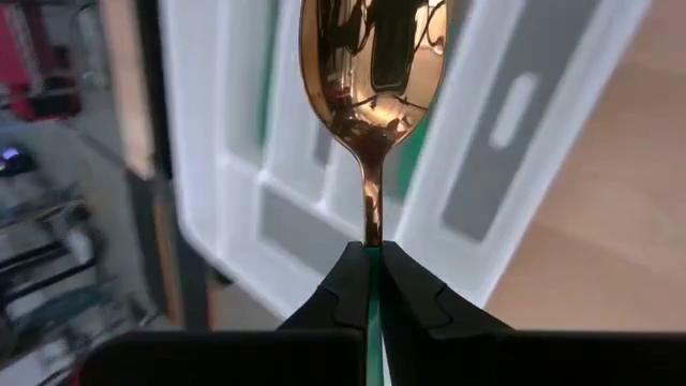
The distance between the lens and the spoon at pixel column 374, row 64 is 97mm.
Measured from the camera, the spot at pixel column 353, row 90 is 98mm away.
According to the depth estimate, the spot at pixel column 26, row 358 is 3298mm from the camera.
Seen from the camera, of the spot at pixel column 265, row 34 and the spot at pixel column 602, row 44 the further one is the spot at pixel column 265, row 34.
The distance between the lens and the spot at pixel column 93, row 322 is 3673mm.
